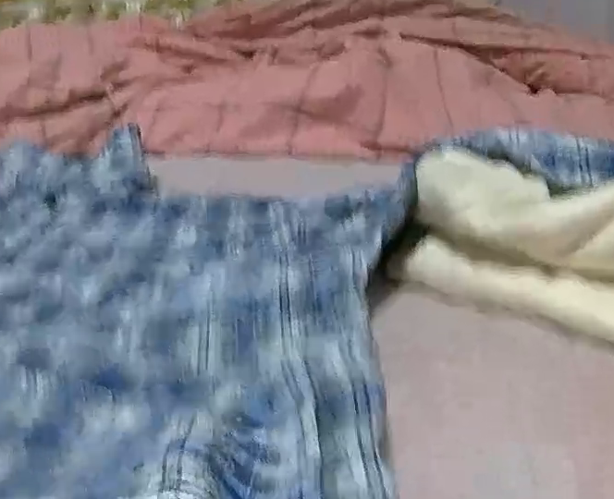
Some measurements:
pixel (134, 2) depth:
1334mm
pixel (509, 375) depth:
266mm
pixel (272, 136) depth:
758mm
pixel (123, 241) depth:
436mm
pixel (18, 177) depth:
572mm
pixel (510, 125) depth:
747mm
